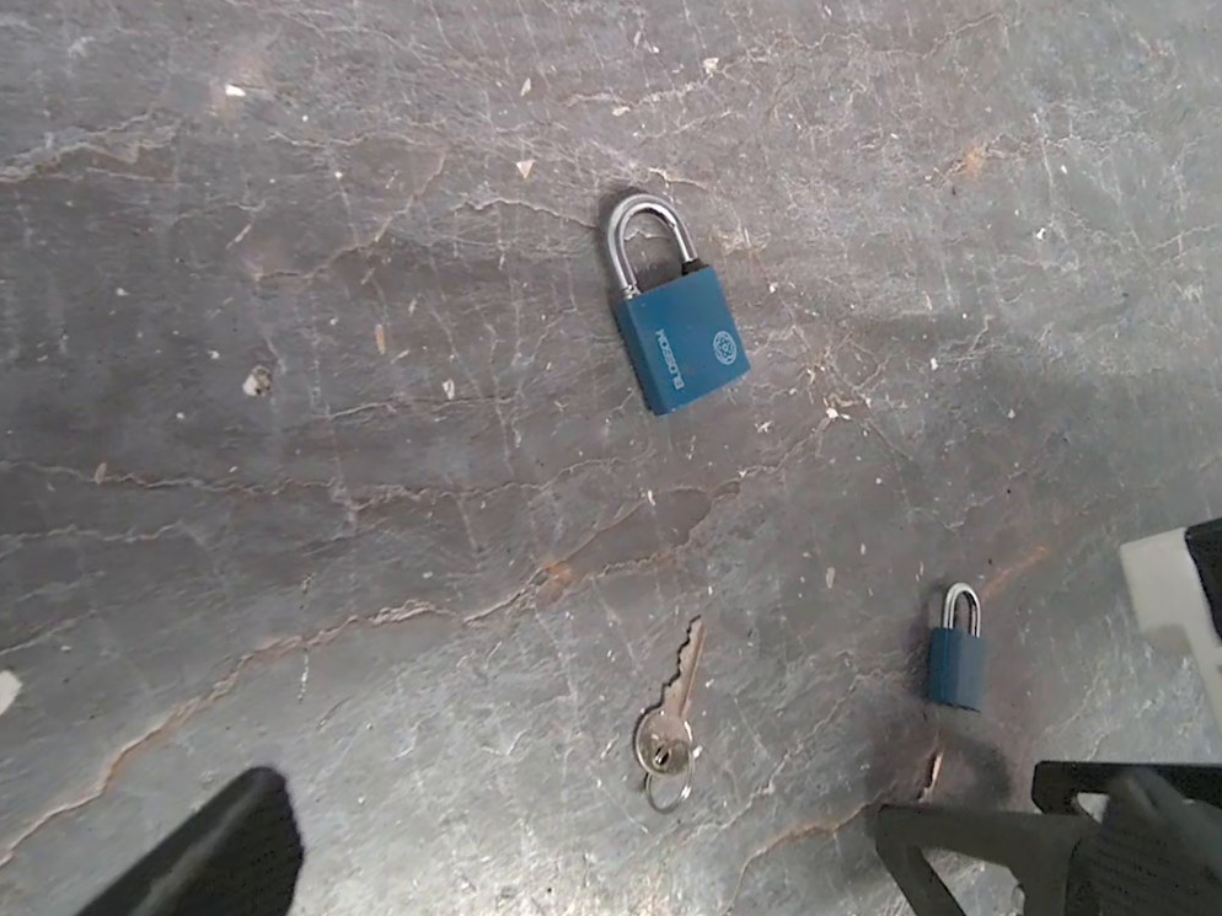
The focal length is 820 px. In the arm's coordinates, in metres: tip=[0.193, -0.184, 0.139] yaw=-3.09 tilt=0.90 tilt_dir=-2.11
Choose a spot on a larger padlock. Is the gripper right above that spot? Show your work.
Larger padlock: at (679, 344)
Going straight down, the gripper lands at: (367, 694)
Gap right in the image ≈ 0.080 m
Gap up in the image ≈ 0.090 m
Image right, in the arm's axes = (cos(yaw), sin(yaw)) = (cos(-3.09), sin(-3.09)) = (-0.999, -0.052)
Image up, in the arm's axes = (-sin(yaw), cos(yaw)) = (0.052, -0.999)
Move = gap right · image right + gap up · image up = 0.080 · (-0.999, -0.052) + 0.090 · (0.052, -0.999) = (-0.075, -0.094) m
New position = tip + move = (0.193, -0.184) + (-0.075, -0.094) = (0.118, -0.278) m
Length of the move = √((-0.075)² + (-0.094)²) = 0.120 m
Lined up (within 0.02 m)? 0.120 ≥ 0.02, so no
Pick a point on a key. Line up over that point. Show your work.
Key: at (673, 711)
Going straight down, the gripper lands at: (367, 694)
Gap right in the image ≈ 0.088 m
Gap up in the image ≈ -0.011 m
Image right, in the arm's axes = (cos(yaw), sin(yaw)) = (cos(-3.09), sin(-3.09)) = (-0.999, -0.052)
Image up, in the arm's axes = (-sin(yaw), cos(yaw)) = (0.052, -0.999)
Move = gap right · image right + gap up · image up = 0.088 · (-0.999, -0.052) + (-0.011) · (0.052, -0.999) = (-0.088, 0.006) m
New position = tip + move = (0.193, -0.184) + (-0.088, 0.006) = (0.105, -0.178) m
Length of the move = √((-0.088)² + 0.006²) = 0.088 m
Lined up before moving (within 0.02 m)? 0.088 ≥ 0.02, so no
